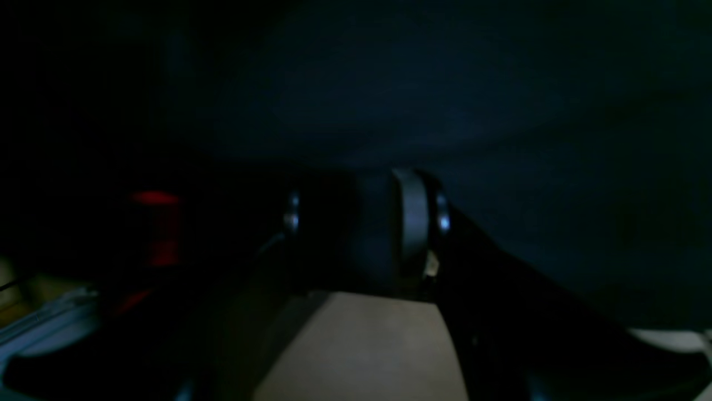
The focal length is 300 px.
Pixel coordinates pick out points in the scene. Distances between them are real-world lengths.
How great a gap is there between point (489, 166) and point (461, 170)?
0.012m

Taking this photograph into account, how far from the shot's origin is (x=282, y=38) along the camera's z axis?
14.8 cm

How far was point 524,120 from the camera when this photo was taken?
12.1 cm

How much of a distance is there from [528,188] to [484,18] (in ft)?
0.229

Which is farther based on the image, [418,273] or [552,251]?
[552,251]

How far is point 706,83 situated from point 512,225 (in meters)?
0.078

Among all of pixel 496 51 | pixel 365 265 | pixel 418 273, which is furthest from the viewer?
pixel 365 265

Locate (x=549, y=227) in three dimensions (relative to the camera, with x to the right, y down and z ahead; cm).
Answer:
(8.0, 1.0, 12.9)

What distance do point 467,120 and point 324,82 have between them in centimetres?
7.0

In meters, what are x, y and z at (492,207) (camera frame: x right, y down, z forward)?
(0.058, 0.002, 0.135)

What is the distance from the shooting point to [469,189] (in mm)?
136

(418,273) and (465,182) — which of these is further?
(465,182)

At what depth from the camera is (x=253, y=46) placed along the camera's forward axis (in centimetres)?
15.5

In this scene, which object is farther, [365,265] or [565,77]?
[365,265]

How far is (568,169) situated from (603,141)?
0.048ft

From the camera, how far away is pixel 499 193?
0.433 feet

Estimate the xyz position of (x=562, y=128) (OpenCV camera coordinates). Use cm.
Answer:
(7.8, -2.9, 11.7)

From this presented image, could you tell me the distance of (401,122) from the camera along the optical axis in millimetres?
139

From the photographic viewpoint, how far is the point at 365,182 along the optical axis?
154mm

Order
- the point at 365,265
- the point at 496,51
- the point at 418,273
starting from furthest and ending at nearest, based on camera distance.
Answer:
the point at 365,265, the point at 496,51, the point at 418,273

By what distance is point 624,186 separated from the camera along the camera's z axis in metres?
0.115

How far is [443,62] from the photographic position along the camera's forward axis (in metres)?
0.125

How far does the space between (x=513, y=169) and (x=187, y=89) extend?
7.23 inches
